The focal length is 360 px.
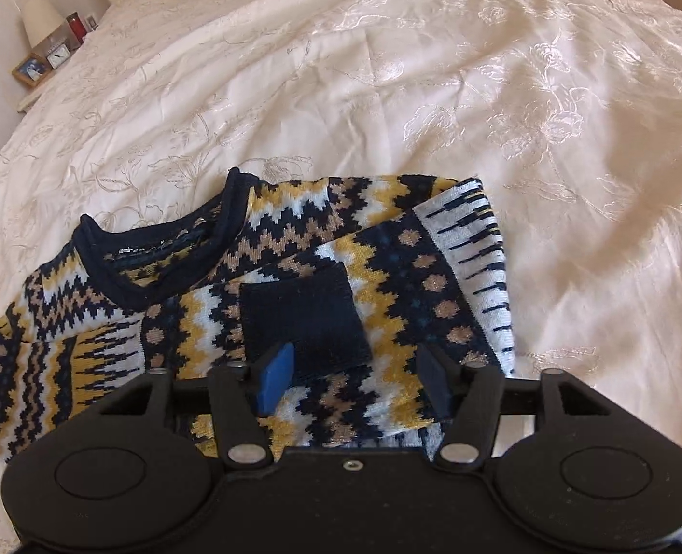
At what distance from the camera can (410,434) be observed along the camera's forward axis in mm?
161

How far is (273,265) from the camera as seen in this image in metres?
0.221

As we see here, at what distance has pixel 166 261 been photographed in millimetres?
256

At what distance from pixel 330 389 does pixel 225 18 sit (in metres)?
0.579

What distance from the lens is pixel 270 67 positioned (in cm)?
34.1

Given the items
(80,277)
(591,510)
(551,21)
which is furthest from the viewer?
(551,21)

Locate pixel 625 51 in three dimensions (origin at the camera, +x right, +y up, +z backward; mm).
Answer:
(346, 274, -269)

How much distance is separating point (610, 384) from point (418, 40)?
368 mm

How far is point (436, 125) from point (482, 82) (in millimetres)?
73

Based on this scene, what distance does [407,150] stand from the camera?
0.825ft

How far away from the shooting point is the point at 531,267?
195mm

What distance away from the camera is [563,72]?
0.849 feet

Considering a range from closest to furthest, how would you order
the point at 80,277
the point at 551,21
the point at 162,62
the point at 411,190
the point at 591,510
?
the point at 591,510 → the point at 411,190 → the point at 80,277 → the point at 551,21 → the point at 162,62

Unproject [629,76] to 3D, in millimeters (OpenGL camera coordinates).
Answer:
(314, 218, -251)

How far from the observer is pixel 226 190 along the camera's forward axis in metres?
0.255

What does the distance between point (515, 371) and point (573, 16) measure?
1.612 feet

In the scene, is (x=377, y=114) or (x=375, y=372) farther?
(x=377, y=114)

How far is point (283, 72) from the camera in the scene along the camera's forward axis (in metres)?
0.336

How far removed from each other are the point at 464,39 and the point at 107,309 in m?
0.454

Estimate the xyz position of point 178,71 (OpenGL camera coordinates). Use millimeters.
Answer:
(-233, 286, -410)

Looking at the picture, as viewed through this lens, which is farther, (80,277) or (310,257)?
(80,277)

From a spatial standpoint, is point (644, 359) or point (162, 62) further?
point (162, 62)

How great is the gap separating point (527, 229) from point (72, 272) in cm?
37.1
